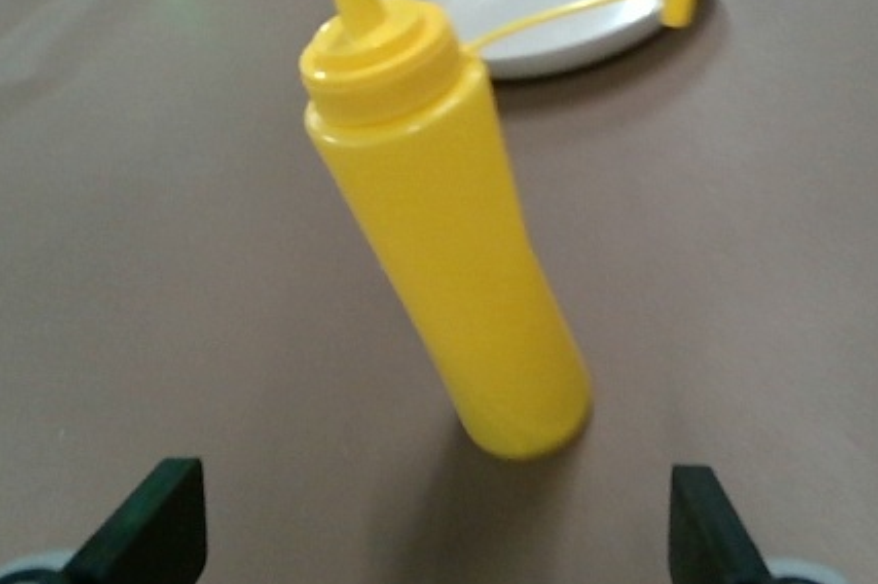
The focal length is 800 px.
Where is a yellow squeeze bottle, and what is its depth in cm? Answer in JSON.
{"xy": [401, 124], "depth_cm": 18.0}
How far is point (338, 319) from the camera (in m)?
0.34
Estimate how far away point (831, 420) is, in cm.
24.1
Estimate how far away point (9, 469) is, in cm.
32.2
